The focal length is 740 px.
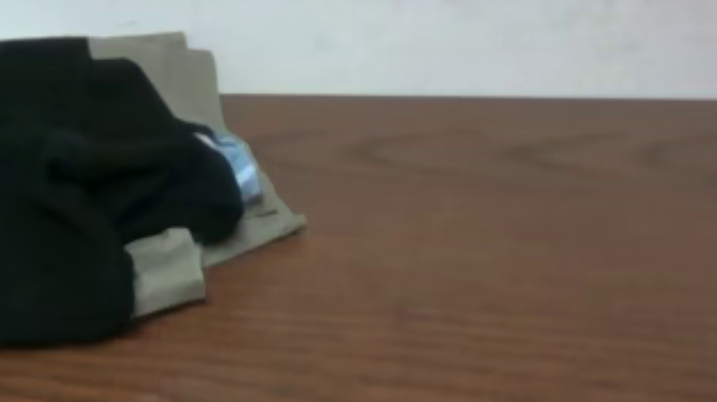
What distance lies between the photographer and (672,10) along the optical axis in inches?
23.81

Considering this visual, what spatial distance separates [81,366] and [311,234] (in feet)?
0.519

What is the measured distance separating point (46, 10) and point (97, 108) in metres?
0.211

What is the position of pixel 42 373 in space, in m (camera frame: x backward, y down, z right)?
(-0.323, 0.080, -0.145)

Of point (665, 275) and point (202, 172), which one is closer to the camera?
point (202, 172)

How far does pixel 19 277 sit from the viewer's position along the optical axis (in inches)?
12.82

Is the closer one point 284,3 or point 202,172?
point 202,172

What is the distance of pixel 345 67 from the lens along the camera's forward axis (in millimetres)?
603

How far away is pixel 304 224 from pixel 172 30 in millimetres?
233

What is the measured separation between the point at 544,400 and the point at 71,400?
0.208 meters

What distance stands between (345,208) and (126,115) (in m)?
0.146

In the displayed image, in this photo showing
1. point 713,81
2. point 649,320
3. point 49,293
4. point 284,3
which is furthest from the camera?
point 713,81

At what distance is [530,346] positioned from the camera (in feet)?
1.222

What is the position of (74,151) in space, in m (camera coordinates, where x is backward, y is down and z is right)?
(-0.340, -0.024, -0.136)

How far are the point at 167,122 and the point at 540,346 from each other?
0.747ft

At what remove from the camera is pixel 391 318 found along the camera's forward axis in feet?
1.250

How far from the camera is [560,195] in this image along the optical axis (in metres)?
0.499

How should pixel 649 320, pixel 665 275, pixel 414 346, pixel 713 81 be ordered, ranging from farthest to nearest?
pixel 713 81, pixel 665 275, pixel 649 320, pixel 414 346

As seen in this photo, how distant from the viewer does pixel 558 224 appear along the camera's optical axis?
46.9cm

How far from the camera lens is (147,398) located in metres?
0.317

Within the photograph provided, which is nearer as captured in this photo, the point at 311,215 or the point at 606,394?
the point at 606,394

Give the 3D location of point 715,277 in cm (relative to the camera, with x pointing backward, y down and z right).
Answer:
(-43.6, 4.2, 19.2)

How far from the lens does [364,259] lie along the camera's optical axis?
16.60 inches
